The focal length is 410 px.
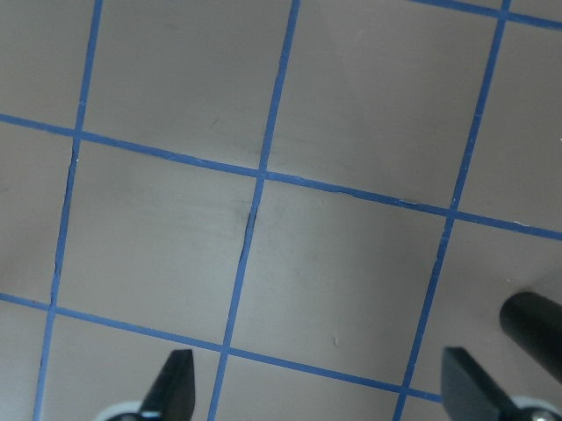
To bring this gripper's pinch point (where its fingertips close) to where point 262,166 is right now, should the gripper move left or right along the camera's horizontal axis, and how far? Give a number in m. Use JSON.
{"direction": "left", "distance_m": 0.040}

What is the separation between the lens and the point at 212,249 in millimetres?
527

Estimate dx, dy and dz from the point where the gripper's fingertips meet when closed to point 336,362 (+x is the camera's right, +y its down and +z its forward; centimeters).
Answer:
(5.6, 14.3, 37.3)

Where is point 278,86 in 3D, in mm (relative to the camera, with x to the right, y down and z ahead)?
(-7, -152, 499)

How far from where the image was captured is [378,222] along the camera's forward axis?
0.510m

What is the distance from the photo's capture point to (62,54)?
1.676 ft

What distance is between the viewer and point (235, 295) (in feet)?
1.745

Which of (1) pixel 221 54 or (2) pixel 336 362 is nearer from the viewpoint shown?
(1) pixel 221 54

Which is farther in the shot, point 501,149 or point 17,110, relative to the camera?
point 17,110

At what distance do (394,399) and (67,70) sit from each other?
599 mm

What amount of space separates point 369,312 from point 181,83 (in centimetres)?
37.5

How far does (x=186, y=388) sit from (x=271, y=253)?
1.272ft

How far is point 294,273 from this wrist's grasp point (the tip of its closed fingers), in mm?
364

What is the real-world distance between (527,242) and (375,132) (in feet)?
0.762

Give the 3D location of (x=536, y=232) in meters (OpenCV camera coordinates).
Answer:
(0.310, 0.029, 0.500)

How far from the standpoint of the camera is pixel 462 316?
0.517 meters

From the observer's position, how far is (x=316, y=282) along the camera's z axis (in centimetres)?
52.3

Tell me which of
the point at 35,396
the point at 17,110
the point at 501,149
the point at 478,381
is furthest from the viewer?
the point at 35,396

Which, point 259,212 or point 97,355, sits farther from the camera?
point 97,355

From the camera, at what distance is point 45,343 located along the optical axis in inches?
21.93

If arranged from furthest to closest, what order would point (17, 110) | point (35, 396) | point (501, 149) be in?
point (35, 396) → point (17, 110) → point (501, 149)

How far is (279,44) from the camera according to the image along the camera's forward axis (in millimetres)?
493

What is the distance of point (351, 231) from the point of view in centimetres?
51.3

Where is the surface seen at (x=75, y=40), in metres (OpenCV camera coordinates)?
(-0.263, -0.212, 0.508)

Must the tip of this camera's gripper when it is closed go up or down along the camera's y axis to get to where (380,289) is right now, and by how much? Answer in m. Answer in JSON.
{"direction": "down", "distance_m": 0.044}

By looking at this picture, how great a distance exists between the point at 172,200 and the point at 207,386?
25.6 cm

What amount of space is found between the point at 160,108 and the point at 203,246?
18.4 centimetres
